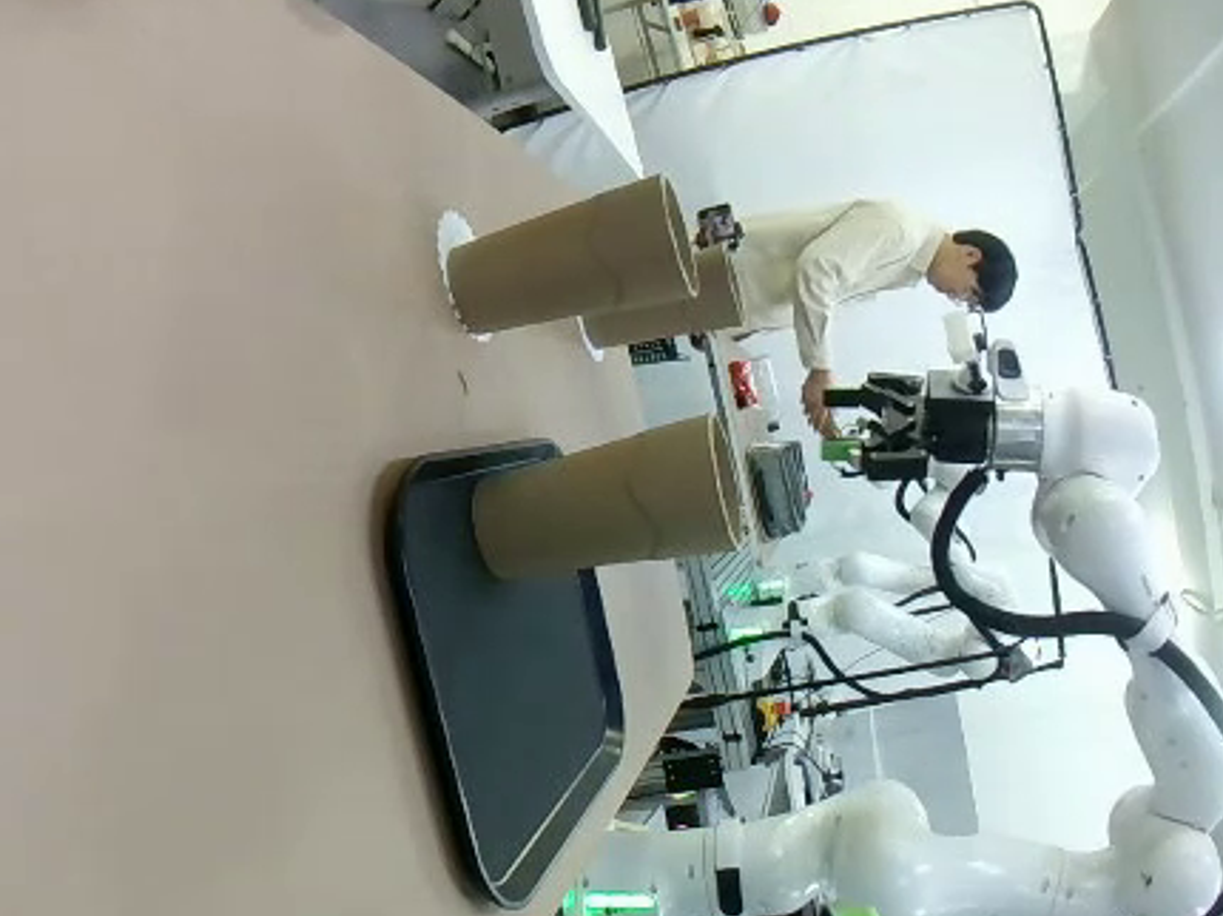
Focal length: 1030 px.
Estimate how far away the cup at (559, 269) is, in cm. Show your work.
Actual size ≈ 16.5 cm
Opposite edges: (453, 300), (688, 233)
Size in pixels = √((688 - 453)² + (300 - 233)²) = 244 px
Depth = focal length · actual size / size in pixels = 1030 · 16.5 / 244 = 69.7 cm
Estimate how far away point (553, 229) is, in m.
0.652
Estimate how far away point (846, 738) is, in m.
2.670
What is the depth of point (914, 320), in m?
3.174
